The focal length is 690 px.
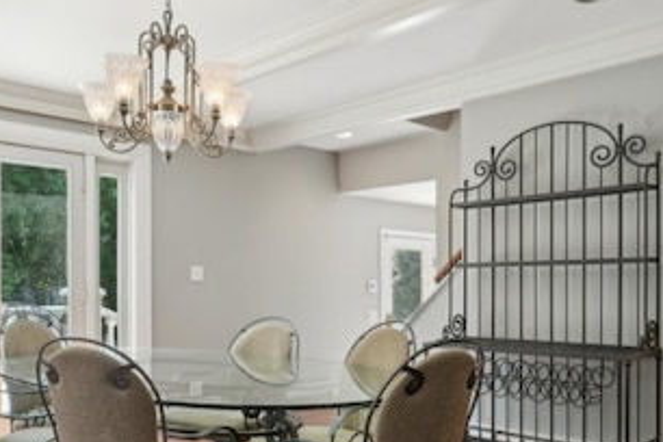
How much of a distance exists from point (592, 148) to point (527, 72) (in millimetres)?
575

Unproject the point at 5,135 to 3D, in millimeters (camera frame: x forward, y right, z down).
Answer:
(4390, -2147, -560)

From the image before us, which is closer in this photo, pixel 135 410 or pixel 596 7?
pixel 135 410

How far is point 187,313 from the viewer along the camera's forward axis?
5.33 m

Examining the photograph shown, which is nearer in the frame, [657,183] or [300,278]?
[657,183]

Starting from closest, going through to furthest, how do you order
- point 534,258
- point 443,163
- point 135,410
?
point 135,410, point 534,258, point 443,163

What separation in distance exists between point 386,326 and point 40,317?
8.16 feet

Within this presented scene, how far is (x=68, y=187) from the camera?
471cm

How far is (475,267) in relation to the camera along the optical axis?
14.2 ft

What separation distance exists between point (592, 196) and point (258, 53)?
1945mm

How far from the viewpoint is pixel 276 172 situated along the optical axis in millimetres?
6159

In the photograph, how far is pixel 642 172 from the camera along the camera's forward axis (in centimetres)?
376

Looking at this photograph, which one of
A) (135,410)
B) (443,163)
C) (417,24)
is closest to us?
(135,410)

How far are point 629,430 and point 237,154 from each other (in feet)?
11.9

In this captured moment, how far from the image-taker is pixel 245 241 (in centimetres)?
584

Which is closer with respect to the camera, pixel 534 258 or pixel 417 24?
pixel 417 24

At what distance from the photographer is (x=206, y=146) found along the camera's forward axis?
320 cm

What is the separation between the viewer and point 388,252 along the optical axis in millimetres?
7372

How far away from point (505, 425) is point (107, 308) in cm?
288

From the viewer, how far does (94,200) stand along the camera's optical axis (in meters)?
4.81

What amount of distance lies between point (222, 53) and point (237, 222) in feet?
6.61

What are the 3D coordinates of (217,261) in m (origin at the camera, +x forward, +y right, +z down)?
(5.59, -0.95, 0.34)

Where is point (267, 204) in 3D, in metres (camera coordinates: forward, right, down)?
(6.06, -0.58, -0.13)
